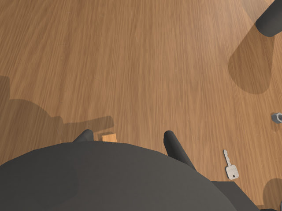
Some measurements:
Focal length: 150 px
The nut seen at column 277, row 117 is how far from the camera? 29.4 centimetres
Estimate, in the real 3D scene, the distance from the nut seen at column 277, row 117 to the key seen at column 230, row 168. 15.3 centimetres
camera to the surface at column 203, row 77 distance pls 30.3 centimetres
